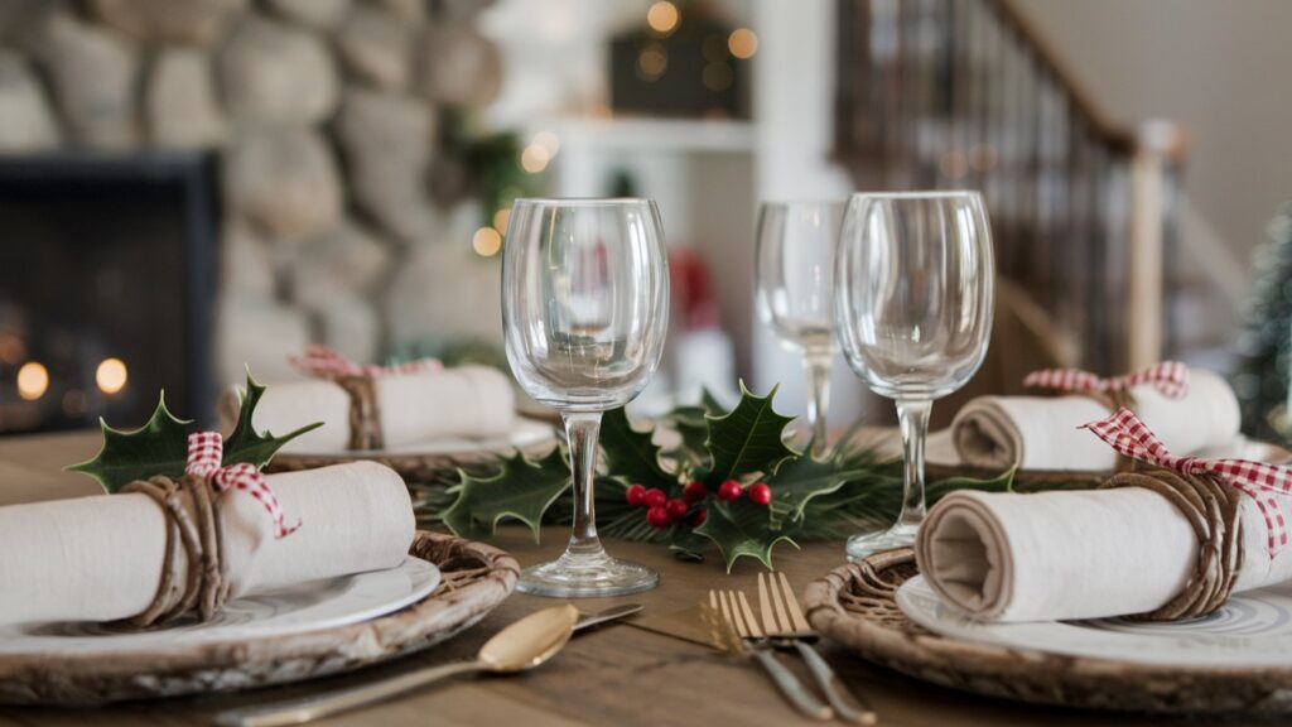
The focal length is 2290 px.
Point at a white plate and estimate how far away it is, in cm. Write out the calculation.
Position in the image: (444, 447)
Edge pixels: (281, 452), (553, 433)
Size in the image = sqrt((553 - 281)^2 + (452 - 433)^2) = 273 px
Physical size: about 17.7 cm
Depth = focal length * physical size / size in the image = 2290 * 17.7 / 273 = 148.5 cm
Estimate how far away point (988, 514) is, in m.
1.030
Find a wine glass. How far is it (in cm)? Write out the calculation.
Position in the image: (584, 347)
Edge pixels: (584, 200), (584, 595)
Size in the image = 595 - 200 = 395 px
Physical size: about 20.1 cm
Depth = focal length * physical size / size in the image = 2290 * 20.1 / 395 = 116.5 cm
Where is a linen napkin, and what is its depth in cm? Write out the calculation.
Position in the image: (395, 405)
Edge pixels: (222, 418), (515, 403)
Size in the image = sqrt((515 - 222)^2 + (418 - 403)^2) = 293 px
Physical size: about 18.7 cm
Depth = focal length * physical size / size in the image = 2290 * 18.7 / 293 = 146.2 cm
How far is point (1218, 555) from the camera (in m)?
1.060
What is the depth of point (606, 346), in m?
1.165
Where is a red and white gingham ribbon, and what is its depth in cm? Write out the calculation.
Position in the image: (1093, 383)
Edge pixels: (1023, 380), (1187, 379)
Size in the image = sqrt((1187 - 1023)^2 + (380 - 379)^2) = 164 px
Physical size: about 10.1 cm
Depth = focal length * physical size / size in the image = 2290 * 10.1 / 164 = 141.0 cm
